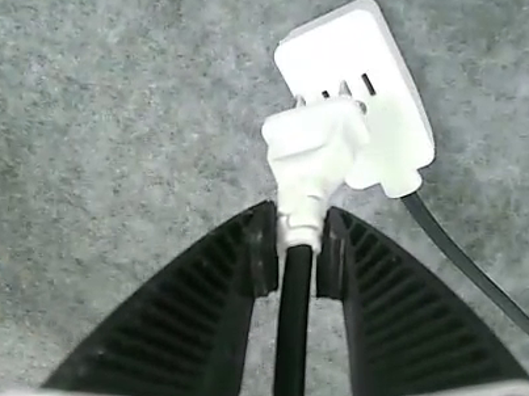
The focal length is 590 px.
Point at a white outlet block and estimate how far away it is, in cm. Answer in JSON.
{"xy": [349, 46], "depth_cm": 15.5}
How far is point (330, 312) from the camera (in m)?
0.23
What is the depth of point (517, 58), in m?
0.17
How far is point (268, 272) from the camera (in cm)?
11.7
